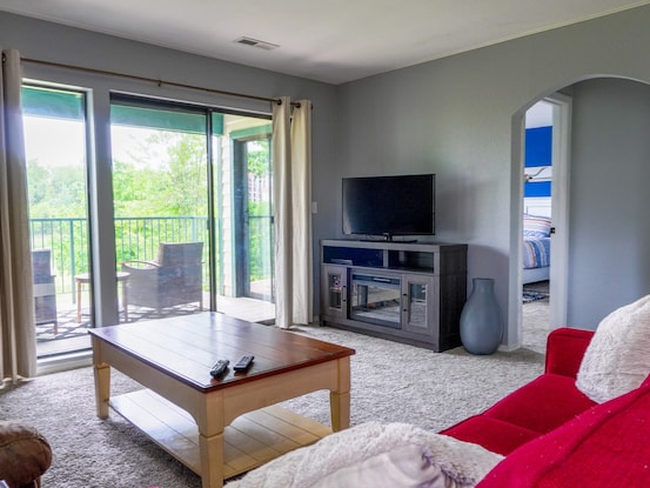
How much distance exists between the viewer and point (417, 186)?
428 cm

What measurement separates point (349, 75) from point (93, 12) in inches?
93.7

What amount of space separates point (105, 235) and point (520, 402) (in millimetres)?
3158

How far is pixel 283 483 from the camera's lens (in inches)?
22.5

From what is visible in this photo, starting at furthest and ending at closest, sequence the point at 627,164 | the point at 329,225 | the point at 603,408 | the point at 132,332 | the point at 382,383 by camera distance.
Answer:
the point at 329,225
the point at 627,164
the point at 382,383
the point at 132,332
the point at 603,408

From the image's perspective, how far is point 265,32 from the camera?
3.77 metres

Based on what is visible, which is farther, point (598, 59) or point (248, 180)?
point (248, 180)

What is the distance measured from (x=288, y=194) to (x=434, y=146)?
138cm

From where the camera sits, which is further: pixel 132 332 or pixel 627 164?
pixel 627 164

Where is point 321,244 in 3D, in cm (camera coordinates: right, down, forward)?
(-3, 0, 502)

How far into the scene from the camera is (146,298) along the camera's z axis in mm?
4270

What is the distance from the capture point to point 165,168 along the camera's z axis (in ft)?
14.0

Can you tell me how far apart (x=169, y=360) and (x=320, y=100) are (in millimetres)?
3602

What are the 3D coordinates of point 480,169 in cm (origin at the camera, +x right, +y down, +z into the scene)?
(125, -59, 415)

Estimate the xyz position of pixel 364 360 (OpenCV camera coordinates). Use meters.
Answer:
(0.29, 0.86, 3.79)

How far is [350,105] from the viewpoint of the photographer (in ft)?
17.0

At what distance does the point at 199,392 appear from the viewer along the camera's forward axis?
1858mm

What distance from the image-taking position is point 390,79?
15.7ft

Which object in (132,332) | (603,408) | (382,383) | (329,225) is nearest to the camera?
(603,408)

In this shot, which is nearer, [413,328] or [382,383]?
[382,383]

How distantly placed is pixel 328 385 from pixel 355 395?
0.87 meters

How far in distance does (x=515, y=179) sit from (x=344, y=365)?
2.43 meters

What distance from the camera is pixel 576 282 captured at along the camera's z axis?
449 centimetres
